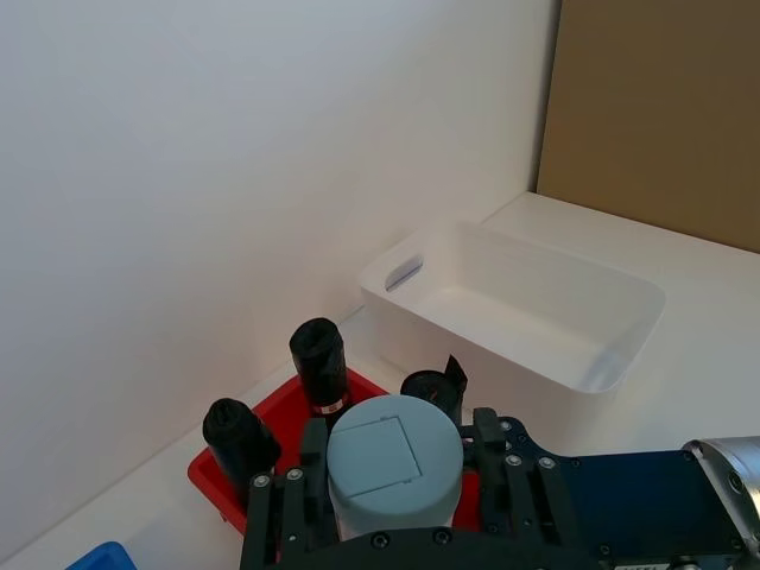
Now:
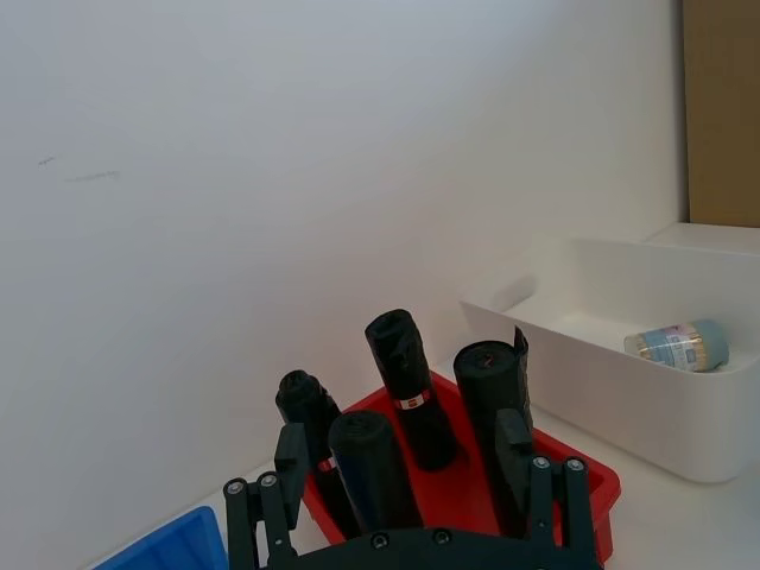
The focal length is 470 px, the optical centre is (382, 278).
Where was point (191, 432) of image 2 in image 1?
[65, 446]
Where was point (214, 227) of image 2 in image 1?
[89, 214]
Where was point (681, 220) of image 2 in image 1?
[529, 189]
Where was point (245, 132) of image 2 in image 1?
[129, 95]
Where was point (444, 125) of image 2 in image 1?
[353, 95]
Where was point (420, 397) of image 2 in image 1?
[340, 401]
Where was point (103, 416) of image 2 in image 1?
out of view
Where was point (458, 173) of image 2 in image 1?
[361, 148]
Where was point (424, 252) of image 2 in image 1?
[322, 229]
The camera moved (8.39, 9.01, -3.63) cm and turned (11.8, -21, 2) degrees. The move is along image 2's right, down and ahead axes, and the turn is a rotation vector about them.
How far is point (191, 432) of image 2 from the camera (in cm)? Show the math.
In image 1: (65, 446)
Lens distortion: small
Without the rotation = (65, 446) rotated by (-11.8, 21, -2) degrees = (264, 536)
Parallax in y = 536 - 432 = 104 px
Pixels from centre = 536 - 278 = 258 px
Depth = (focal length × move down - pixels from centre × move ahead) / parallax = (470 × 9.01 - 258 × (-3.63)) / 104 = (4234.7 - (-936.54)) / 104 = 5171.24 / 104 = 49.7 cm
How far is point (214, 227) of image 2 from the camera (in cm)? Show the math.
In image 1: (89, 214)
Lens distortion: small
Without the rotation = (89, 214) rotated by (-11.8, 21, -2) degrees = (292, 320)
Parallax in y = 320 - 227 = 93 px
Pixels from centre = 320 - 278 = 42 px
Depth = (focal length × move down - pixels from centre × move ahead) / parallax = (470 × 9.01 - 42 × (-3.63)) / 93 = (4234.7 - (-152.46)) / 93 = 4387.16 / 93 = 47.2 cm
